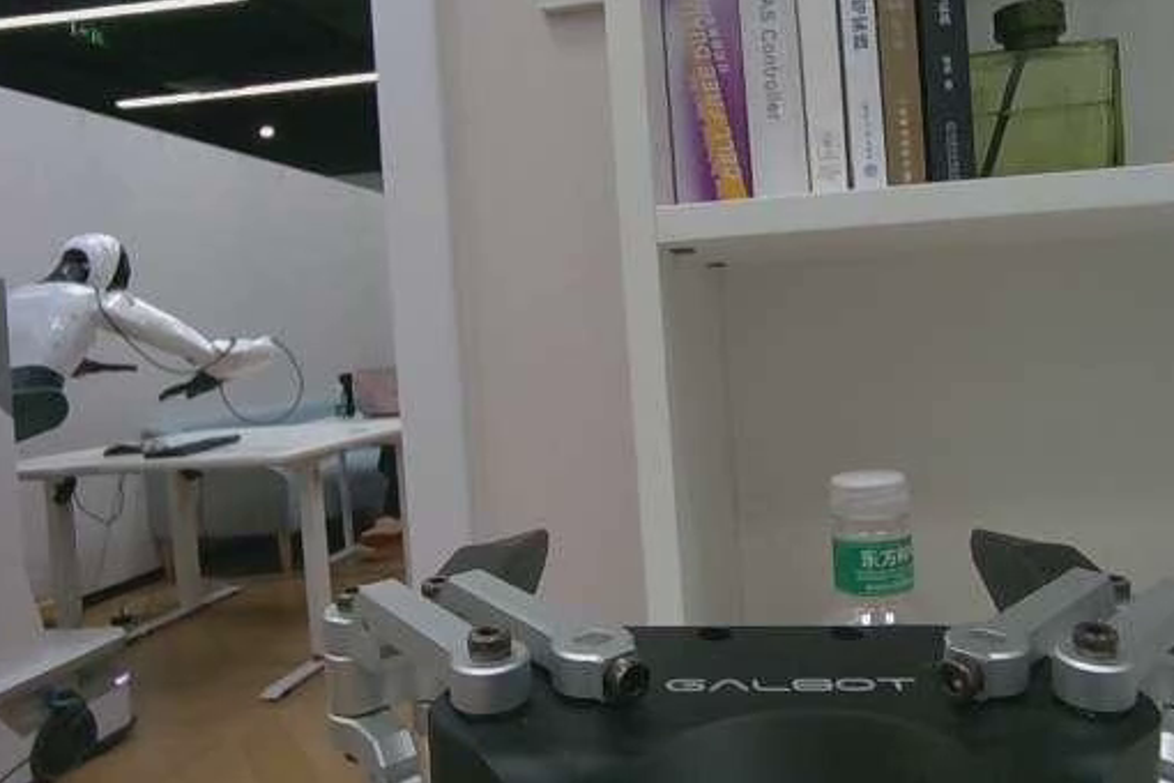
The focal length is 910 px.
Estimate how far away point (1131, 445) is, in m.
0.640
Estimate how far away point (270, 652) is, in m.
2.995
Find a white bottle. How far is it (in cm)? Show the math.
Position in the image: (873, 498)
Endpoints: (832, 548), (912, 548)
Size in pixels = 912 - 832 = 80 px
Physical size ≈ 4.0 cm
Depth = focal length · physical size / size in pixels = 910 · 4.0 / 80 = 45.5 cm
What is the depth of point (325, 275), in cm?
514.5
